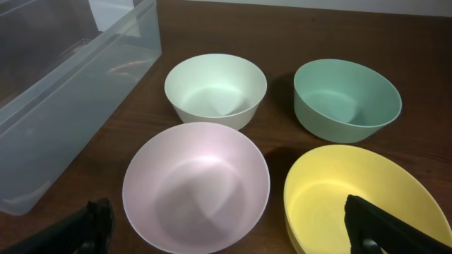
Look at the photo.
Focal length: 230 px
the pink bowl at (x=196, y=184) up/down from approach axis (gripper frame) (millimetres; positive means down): 82
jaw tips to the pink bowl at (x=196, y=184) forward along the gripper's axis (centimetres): 12
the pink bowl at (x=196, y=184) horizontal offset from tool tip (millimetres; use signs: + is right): -29
